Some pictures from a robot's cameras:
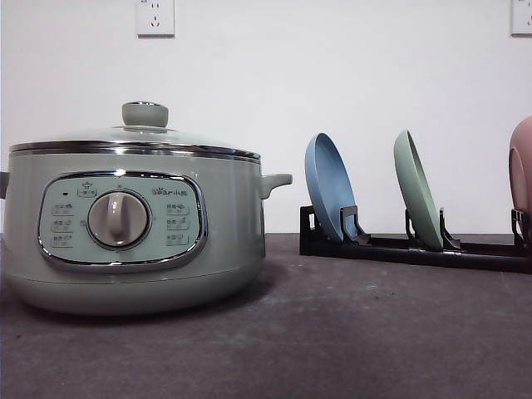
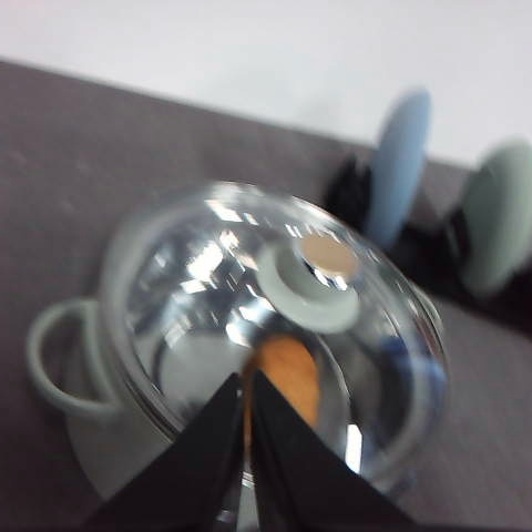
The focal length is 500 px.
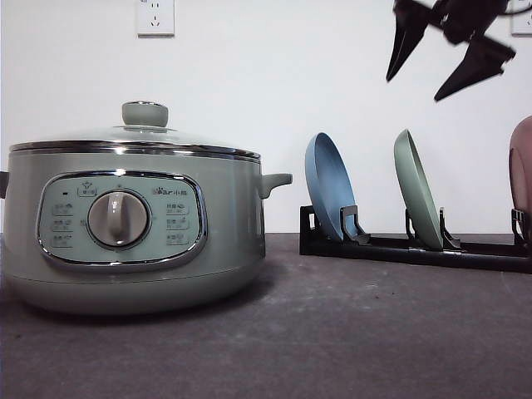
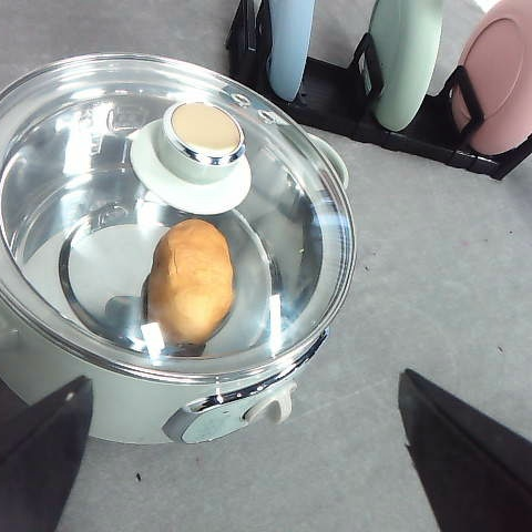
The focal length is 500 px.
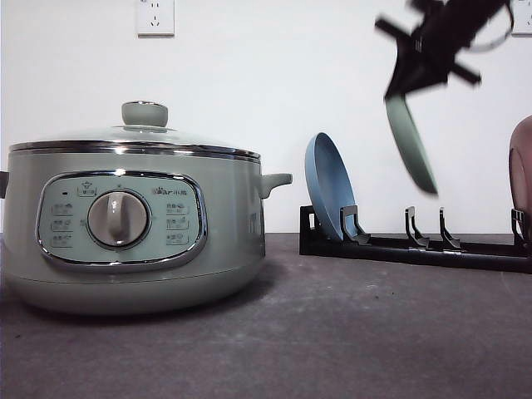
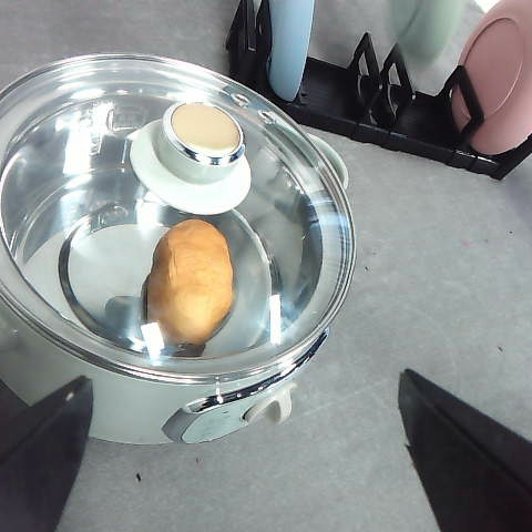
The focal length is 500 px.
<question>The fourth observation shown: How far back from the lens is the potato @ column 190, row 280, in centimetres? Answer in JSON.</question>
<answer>{"estimate_cm": 32.8}</answer>
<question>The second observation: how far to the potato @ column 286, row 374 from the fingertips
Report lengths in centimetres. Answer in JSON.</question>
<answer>{"estimate_cm": 22.5}</answer>
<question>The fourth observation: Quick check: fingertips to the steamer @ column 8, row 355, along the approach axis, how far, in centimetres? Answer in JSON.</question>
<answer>{"estimate_cm": 14.6}</answer>
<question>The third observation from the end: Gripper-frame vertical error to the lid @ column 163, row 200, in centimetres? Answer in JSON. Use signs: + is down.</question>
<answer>{"down_cm": -0.9}</answer>
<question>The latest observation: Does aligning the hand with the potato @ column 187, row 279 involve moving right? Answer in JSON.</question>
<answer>{"estimate": false}</answer>
